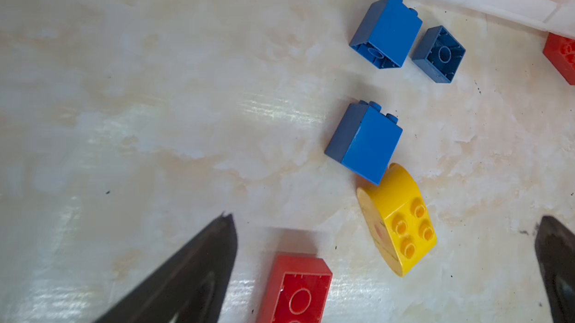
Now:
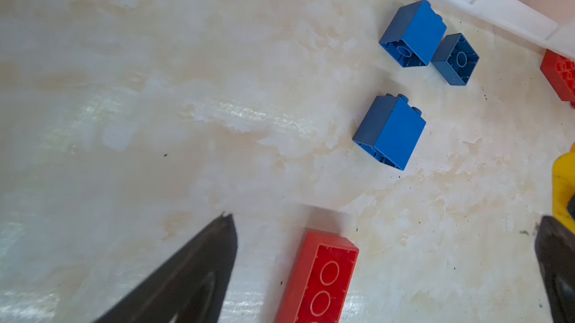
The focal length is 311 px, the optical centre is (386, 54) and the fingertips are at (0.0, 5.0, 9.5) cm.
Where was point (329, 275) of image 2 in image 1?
[300, 303]
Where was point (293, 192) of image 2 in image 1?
[259, 216]
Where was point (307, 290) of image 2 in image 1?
[274, 322]
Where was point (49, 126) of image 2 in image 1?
out of view
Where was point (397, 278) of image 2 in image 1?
[386, 293]
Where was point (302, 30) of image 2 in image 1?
[256, 41]
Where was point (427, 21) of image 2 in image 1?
[398, 18]
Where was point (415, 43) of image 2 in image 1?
[384, 44]
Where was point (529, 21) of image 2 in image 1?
[522, 4]
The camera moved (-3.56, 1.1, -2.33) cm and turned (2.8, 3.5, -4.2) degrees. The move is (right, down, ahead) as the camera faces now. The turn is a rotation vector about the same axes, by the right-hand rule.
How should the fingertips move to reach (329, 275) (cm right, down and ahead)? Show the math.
Same point in image 1: (300, 303)
Lens distortion: small
Corrected for the turn = (300, 303) rotated by (-2.8, -3.5, 4.2) degrees = (255, 327)
Parallax in x = 255 - 329 = -74 px
Pixels from centre = 255 - 386 = -131 px
Depth = (focal length × move right - pixels from centre × move ahead) / parallax = (311 × (-3.56) - (-131) × (-2.33)) / (-74) = (-1107.16 - 305.23) / (-74) = -1412.39 / (-74) = 19.1 cm
Right of the camera ≈ -3.5 cm
Down from the camera ≈ 12.7 cm
Offset = (right, down, depth) - fingertips = (-3.5, 12.7, 19.1) - (0.0, 5.0, 9.5) = (-3.5, 7.7, 9.6) cm
Between the fingers? no
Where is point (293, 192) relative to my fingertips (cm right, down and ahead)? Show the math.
Same point in image 1: (259, 216)
Lens distortion: small
Corrected for the turn = (259, 216) rotated by (-2.8, -3.5, 4.2) degrees = (219, 230)
Parallax in x = 219 - 293 = -74 px
Pixels from centre = 219 - 386 = -167 px
Depth = (focal length × move right - pixels from centre × move ahead) / parallax = (311 × (-3.56) - (-167) × (-2.33)) / (-74) = (-1107.16 - 389.11) / (-74) = -1496.27 / (-74) = 20.2 cm
Right of the camera ≈ -6.1 cm
Down from the camera ≈ 8.4 cm
Offset = (right, down, depth) - fingertips = (-6.1, 8.4, 20.2) - (0.0, 5.0, 9.5) = (-6.1, 3.4, 10.7) cm
Between the fingers? no
